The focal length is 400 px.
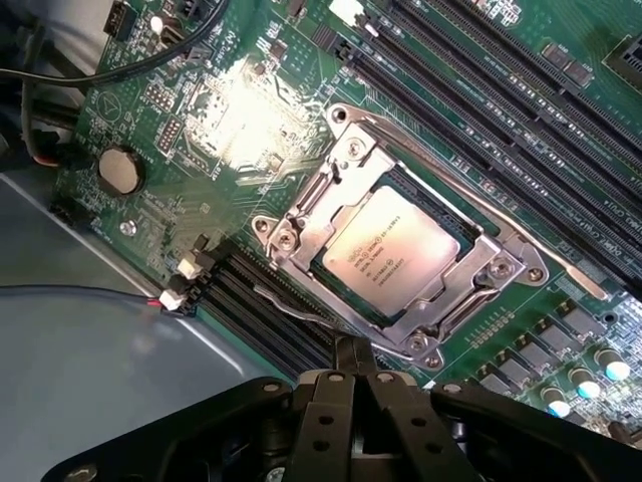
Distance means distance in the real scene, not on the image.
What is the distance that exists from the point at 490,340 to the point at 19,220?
8.37 inches

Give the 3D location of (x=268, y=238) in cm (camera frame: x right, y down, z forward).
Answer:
(-2.2, -0.3, 16.7)

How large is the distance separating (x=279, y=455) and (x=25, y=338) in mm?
112

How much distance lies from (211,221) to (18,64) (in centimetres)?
12.1

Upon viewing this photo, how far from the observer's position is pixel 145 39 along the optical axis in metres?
0.156

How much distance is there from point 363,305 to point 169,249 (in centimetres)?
9.6

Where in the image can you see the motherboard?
(241, 141)

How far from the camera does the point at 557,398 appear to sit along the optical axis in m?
0.155

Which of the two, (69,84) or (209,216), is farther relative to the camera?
(209,216)

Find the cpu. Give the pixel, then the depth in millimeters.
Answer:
[393,252], 151 millimeters

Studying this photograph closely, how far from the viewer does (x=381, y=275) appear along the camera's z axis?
0.155m

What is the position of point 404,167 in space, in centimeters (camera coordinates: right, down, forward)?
(3.0, -2.8, 14.3)

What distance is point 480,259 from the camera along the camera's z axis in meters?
0.144

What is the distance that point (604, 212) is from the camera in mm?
128

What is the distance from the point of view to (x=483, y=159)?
13.5cm

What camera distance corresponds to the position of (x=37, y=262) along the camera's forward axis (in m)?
0.168

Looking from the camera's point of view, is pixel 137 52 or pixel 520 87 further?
pixel 137 52

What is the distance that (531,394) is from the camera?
0.164 metres
